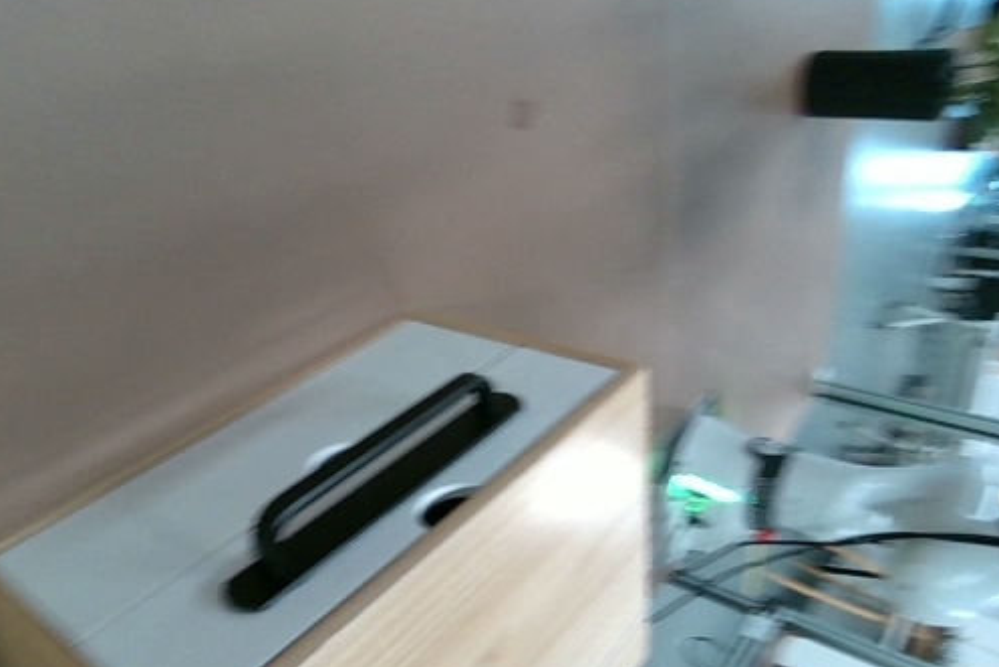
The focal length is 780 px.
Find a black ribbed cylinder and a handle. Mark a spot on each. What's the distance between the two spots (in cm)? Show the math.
Black ribbed cylinder: at (879, 85), depth ≈ 108.6 cm
Handle: at (369, 478), depth ≈ 39.7 cm
Offset in the image plane ≈ 80.3 cm
Depth offset = 108.6 - 39.7 = 68.9 cm
Total distance = sqrt(offset in the image plane^2 + depth offset^2) = sqrt(80.3^2 + 68.9^2) = 105.8 cm
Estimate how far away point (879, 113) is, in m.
1.108
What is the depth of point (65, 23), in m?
0.373
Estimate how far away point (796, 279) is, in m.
1.370
